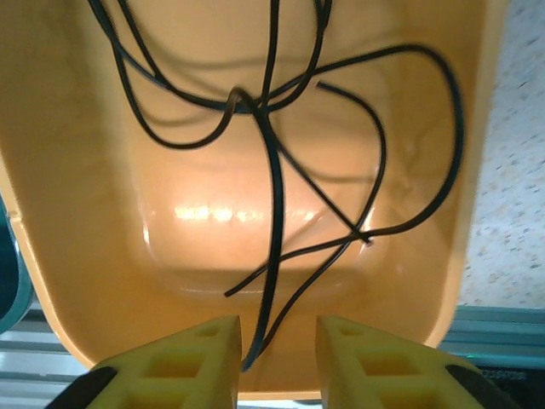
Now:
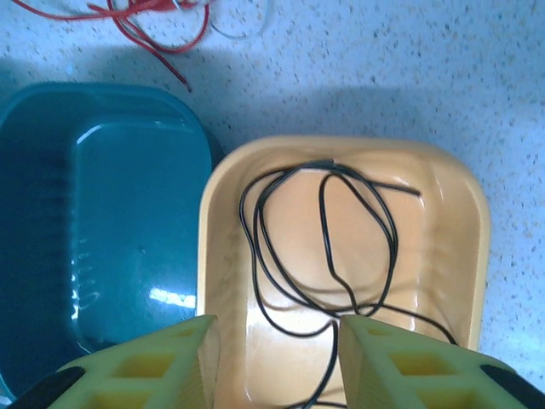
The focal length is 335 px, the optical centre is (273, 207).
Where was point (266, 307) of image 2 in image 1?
[153, 124]
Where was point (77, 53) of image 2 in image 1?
out of view
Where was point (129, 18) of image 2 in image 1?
out of view
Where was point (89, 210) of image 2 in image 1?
out of view
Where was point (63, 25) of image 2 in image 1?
out of view
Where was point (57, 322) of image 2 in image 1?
out of view
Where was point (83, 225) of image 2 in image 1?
out of view
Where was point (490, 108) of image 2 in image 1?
out of view
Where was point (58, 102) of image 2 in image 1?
out of view
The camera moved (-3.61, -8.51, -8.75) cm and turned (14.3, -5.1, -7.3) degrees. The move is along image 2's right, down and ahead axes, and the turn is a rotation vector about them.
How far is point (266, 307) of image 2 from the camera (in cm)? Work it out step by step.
In image 1: (153, 124)
Lens distortion: small
With the camera's turn undone = (153, 124) rotated by (-14.3, 5.1, 7.3) degrees = (195, 198)
Parallax in y = 198 - 307 = -109 px
Pixels from centre = 198 - 207 = -9 px
Depth = (focal length * move down - pixels from centre * move ahead) / parallax = (335 * (-8.51) - (-9) * (-8.75)) / (-109) = (-2850.85 - 78.75) / (-109) = -2929.6 / (-109) = 26.9 cm
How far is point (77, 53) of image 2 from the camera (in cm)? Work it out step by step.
In image 1: out of view, so can't triangulate
Estimated depth ~ 28.2 cm
